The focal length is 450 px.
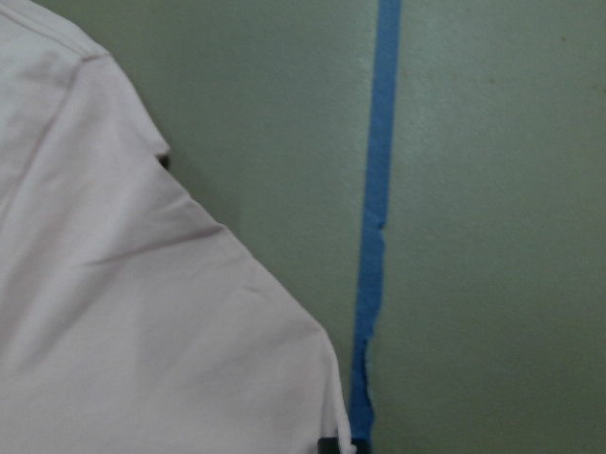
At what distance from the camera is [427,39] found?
0.646ft

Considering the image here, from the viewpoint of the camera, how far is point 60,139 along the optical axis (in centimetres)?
19.5

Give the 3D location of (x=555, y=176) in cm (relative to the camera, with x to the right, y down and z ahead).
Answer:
(10.3, -2.1, 18.2)

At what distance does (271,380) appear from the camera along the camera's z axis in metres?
0.17

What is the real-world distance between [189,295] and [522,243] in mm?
134

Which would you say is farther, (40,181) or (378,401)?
(40,181)

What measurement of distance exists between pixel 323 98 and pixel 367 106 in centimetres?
1.9

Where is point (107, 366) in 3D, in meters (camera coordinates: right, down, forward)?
(-0.076, 0.055, 0.174)

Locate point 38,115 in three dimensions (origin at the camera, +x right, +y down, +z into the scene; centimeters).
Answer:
(-11.8, -4.9, 19.8)

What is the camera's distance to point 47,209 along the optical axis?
0.619ft

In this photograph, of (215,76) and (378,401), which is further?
(215,76)

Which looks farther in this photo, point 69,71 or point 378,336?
point 69,71

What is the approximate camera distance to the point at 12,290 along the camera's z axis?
7.17 inches

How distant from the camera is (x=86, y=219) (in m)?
0.19

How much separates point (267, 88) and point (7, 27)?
12.8cm

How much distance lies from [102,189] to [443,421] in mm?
165

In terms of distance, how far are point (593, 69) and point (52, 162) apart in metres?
0.24

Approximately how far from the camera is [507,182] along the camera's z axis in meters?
0.18

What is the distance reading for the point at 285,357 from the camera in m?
0.17

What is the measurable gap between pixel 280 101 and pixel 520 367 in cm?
14.4

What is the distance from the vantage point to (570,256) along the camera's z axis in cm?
17.5
